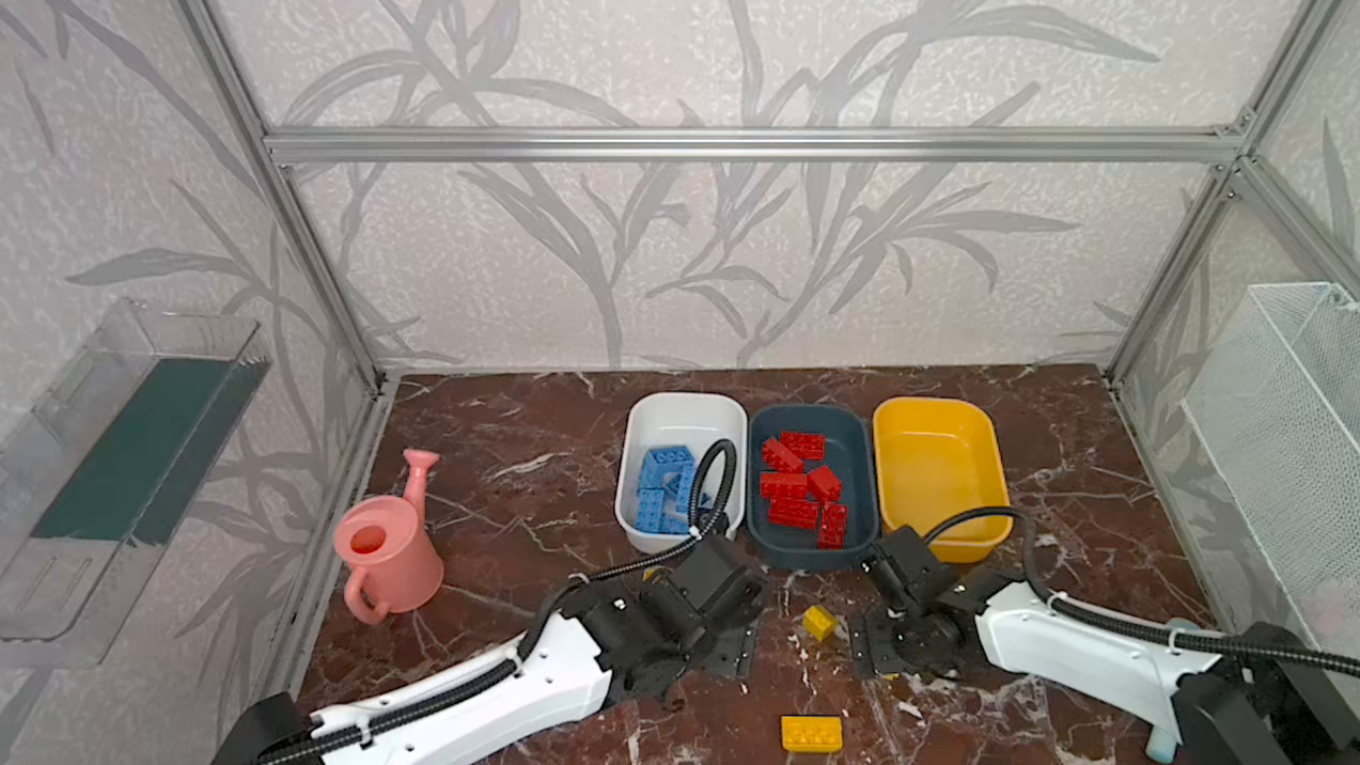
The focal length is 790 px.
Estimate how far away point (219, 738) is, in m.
0.903
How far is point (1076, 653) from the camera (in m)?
0.557
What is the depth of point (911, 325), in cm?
121.2
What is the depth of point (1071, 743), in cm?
86.7
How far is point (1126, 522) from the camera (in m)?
1.061
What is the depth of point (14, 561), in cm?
64.1
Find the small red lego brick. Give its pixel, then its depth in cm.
(824, 483), 106.1 cm
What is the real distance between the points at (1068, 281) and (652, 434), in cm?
65.1
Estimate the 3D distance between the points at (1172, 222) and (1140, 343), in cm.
19.4
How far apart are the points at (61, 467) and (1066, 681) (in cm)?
85.4
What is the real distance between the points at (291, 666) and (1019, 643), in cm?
83.3
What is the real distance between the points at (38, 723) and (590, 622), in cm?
51.1
